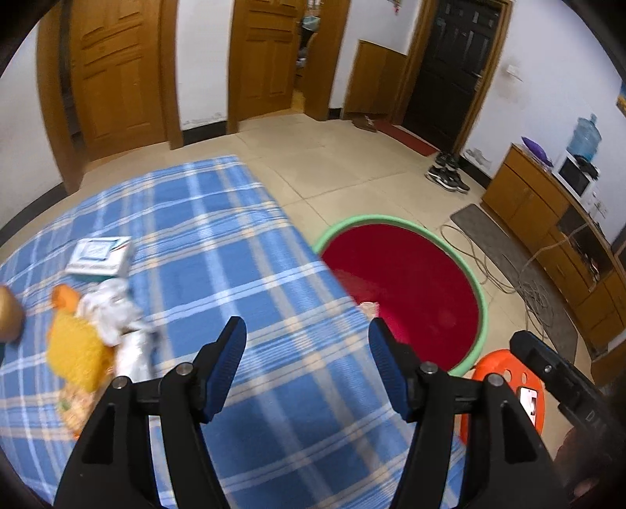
[request] Pixel (144, 368) vs pixel (222, 121): is the first one nearer the camera?
[reply] Yes
[request] How much more distant from the viewpoint is pixel (135, 193) than pixel (340, 447)?
[reply] 13.2 centimeters
[request] How far from the camera would you say pixel (360, 190) is?
[reply] 133.0 centimeters
[request] What's the range from the camera to pixel (389, 277)?
[reply] 41.3 centimeters
[request] How much distance separates the camera from pixel (279, 429)?
[reply] 14.5 centimeters
[request] How distant is pixel (279, 429) from pixel (222, 121)?
[reply] 189.4 centimeters
